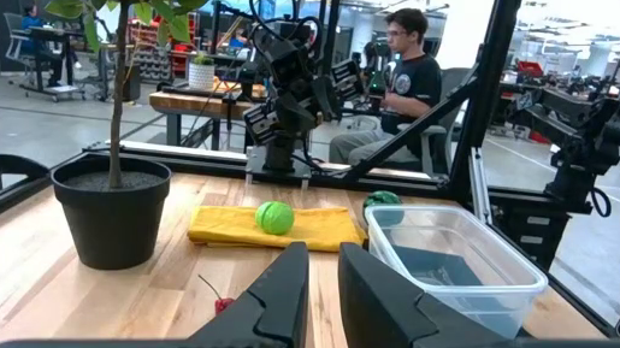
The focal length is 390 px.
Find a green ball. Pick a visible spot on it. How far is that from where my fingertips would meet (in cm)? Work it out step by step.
Where the fingertips would meet: pixel (330, 263), depth ≈ 11.0 cm
Green ball: pixel (273, 216), depth ≈ 53.2 cm
Ahead = object depth − fingertip depth = 53.2 − 11.0 = 42.2 cm
Right of the fingertips ≈ -3.8 cm
Down from the fingertips ≈ 0.9 cm
Total distance = √(ahead² + right² + down²) = √(42.2² + (-3.8)² + 0.9²) = 42.4 cm
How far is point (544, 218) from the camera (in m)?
0.844
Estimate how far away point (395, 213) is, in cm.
45.3
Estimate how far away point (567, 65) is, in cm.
395.4
